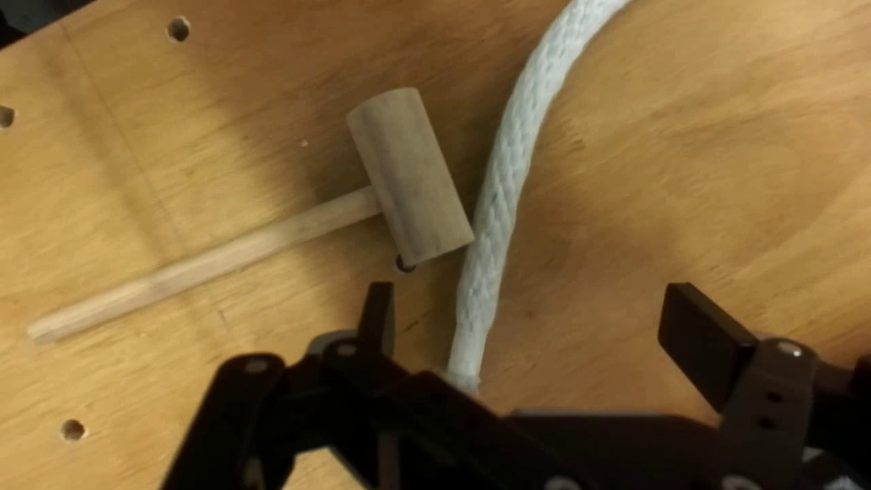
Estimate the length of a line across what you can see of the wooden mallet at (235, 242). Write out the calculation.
True size ≈ 17.8 cm
Edges: (47, 315), (444, 161)
Size in the image = √((444 − 47)² + (315 − 161)²) = 426 px
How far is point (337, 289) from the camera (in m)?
0.213
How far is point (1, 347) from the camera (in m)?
0.212
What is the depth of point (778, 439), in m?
0.080
